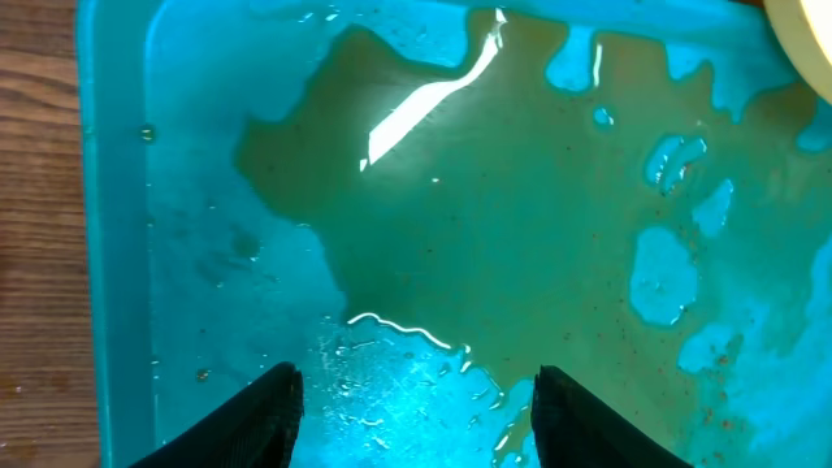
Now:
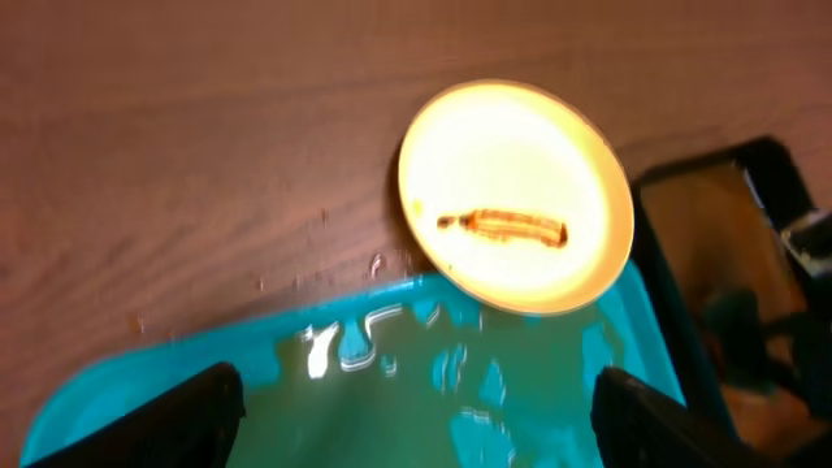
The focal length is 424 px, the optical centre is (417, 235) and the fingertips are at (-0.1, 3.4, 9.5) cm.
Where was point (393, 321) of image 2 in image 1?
[636, 57]
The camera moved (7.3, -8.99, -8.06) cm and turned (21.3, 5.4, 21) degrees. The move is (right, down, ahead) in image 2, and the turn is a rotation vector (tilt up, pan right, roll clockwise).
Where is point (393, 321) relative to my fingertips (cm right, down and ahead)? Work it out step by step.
Match in image 1: (636, 57)
Lens distortion: small
Corrected for the turn = (636, 57) rotated by (-21.3, -5.4, -21) degrees = (529, 174)
Parallax in y = 174 − 321 = -147 px
Pixels from centre = 174 − 235 = -61 px
Depth = (focal length × move down − pixels from centre × move ahead) / parallax = (424 × (-8.99) − (-61) × (-8.06)) / (-147) = (-3811.76 − 491.66) / (-147) = -4303.42 / (-147) = 29.3 cm
Right of the camera = (x − centre x) × depth / focal length = (393 − 417) × 29.3 / 424 = -1.7 cm
Down from the camera = (y − centre y) × depth / focal length = (321 − 235) × 29.3 / 424 = 5.9 cm
Offset = (right, down, depth) − fingertips = (-1.7, 5.9, 29.3) − (-0.1, 3.4, 9.5) = (-1.6, 2.5, 19.8) cm
Between the fingers? no
